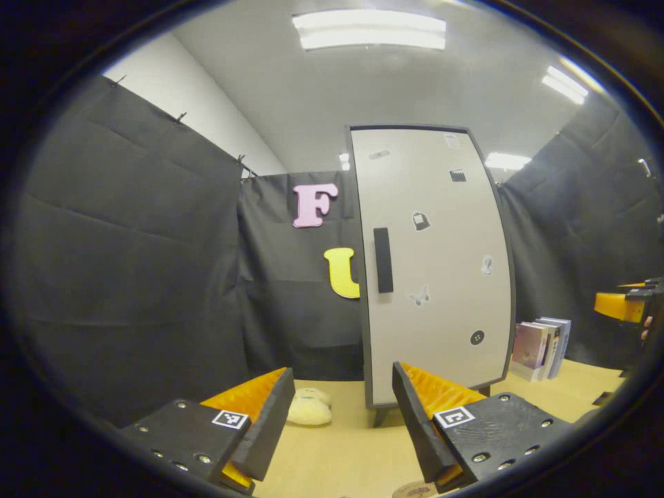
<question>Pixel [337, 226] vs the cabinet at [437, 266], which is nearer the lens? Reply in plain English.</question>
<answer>Between pixel [337, 226] and the cabinet at [437, 266], the one that comes first in depth is the cabinet at [437, 266].</answer>
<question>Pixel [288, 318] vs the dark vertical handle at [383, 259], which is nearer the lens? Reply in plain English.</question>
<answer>Between pixel [288, 318] and the dark vertical handle at [383, 259], the one that comes first in depth is the dark vertical handle at [383, 259].</answer>
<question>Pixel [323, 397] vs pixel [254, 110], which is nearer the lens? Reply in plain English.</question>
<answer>Between pixel [323, 397] and pixel [254, 110], the one that comes first in depth is pixel [323, 397].</answer>
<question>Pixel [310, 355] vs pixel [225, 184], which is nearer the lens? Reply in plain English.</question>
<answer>Between pixel [310, 355] and pixel [225, 184], the one that comes first in depth is pixel [310, 355].</answer>
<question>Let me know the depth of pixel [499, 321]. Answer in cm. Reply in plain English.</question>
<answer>The range from the camera to pixel [499, 321] is 42.5cm.</answer>
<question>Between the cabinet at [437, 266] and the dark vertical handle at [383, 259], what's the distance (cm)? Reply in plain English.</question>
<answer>The distance separating the cabinet at [437, 266] and the dark vertical handle at [383, 259] is roughly 13.5cm.</answer>
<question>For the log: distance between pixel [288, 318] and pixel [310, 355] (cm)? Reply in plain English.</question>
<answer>Pixel [288, 318] and pixel [310, 355] sit about 25.5cm from each other.</answer>
